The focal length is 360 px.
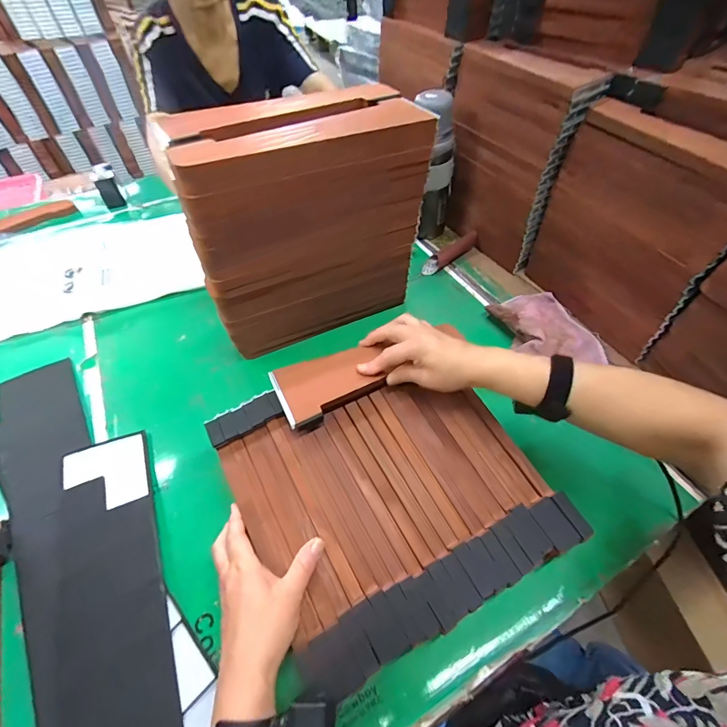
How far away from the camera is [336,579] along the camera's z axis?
1.180ft

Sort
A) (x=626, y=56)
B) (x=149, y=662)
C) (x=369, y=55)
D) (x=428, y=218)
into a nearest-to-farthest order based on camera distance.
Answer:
(x=149, y=662)
(x=626, y=56)
(x=428, y=218)
(x=369, y=55)

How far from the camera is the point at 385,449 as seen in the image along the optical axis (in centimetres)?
43.3

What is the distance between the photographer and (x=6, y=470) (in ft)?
1.504

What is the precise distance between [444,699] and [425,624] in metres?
0.081

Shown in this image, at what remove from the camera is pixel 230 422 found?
42.6cm

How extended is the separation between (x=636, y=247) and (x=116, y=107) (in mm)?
2323

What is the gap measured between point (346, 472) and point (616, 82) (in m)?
0.649

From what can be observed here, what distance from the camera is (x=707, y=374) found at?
1.515 feet

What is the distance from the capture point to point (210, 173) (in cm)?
39.1

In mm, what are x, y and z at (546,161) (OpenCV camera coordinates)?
(276, -305, 549)

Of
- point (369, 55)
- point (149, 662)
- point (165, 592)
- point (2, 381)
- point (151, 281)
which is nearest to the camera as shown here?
point (149, 662)

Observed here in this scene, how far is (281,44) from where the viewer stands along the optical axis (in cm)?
77.1

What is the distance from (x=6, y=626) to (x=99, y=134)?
88.04 inches

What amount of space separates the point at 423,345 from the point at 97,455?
0.439 meters

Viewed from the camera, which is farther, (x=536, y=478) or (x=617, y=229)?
(x=617, y=229)

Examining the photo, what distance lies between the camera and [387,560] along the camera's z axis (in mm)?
370

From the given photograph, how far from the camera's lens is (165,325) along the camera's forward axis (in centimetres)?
62.5

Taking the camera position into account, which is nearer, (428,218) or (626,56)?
(626,56)

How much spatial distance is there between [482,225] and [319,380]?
0.486m

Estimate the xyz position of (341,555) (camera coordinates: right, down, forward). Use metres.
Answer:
(-0.023, 0.196, 0.371)

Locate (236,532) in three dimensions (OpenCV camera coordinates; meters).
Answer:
(-0.129, 0.171, 0.367)

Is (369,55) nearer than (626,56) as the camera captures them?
No
